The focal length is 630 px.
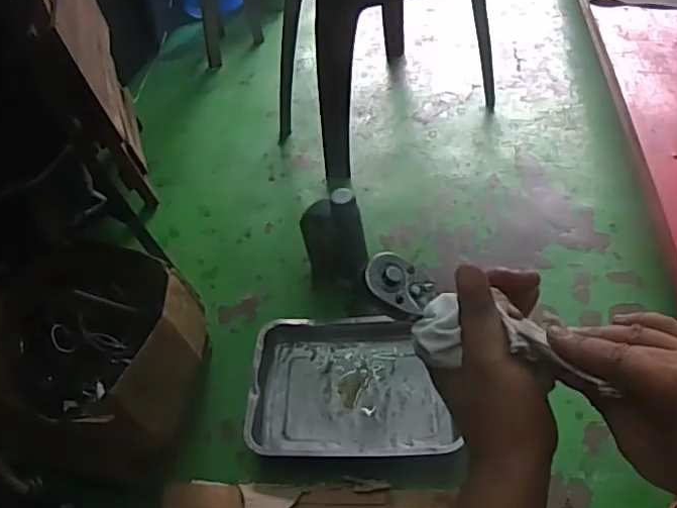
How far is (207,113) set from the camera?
1.75 meters

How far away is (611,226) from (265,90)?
1.03 meters

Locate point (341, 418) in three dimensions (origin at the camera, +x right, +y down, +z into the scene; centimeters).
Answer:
(-0.6, 26.8, 101.7)

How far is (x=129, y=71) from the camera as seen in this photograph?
6.289 feet

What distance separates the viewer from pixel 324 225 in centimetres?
109.1

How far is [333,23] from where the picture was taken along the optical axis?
1.24m

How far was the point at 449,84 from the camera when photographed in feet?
5.30

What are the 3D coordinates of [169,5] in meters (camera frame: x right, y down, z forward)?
(-0.667, -0.836, 2.075)

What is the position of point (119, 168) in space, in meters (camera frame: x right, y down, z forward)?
(-0.534, -0.181, 1.414)

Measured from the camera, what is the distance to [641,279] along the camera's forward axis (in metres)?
1.06

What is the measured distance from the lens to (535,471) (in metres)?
0.35

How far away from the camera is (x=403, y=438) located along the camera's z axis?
96.4 centimetres

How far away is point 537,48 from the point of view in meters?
1.70
